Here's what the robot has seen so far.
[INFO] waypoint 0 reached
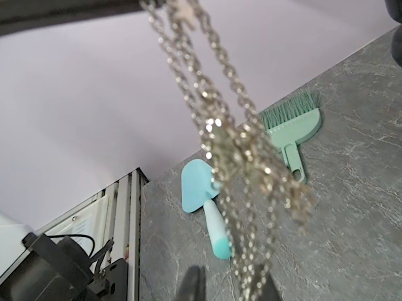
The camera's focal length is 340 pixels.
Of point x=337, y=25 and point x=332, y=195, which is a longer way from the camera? point x=337, y=25
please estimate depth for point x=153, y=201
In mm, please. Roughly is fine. 584
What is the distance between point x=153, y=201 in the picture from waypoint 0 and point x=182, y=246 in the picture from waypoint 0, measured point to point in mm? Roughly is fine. 130
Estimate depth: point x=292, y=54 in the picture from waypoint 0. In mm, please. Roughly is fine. 617
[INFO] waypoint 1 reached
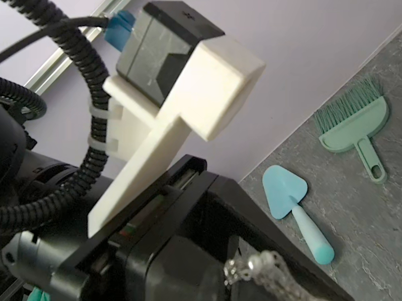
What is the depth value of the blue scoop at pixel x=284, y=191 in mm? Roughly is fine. 555
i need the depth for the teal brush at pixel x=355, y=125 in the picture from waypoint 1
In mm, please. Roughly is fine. 523
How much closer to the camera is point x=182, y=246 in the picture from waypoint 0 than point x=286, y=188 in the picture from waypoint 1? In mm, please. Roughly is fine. 84
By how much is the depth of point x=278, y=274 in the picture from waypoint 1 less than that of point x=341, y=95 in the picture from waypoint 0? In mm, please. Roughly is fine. 390
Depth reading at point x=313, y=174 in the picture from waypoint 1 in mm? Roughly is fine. 545
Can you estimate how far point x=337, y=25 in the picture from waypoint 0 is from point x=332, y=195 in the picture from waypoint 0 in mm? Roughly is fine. 356
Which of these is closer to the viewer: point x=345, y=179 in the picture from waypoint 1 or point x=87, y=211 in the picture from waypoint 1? point x=87, y=211 in the picture from waypoint 1
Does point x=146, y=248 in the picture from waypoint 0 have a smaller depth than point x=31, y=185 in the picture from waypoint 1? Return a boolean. false
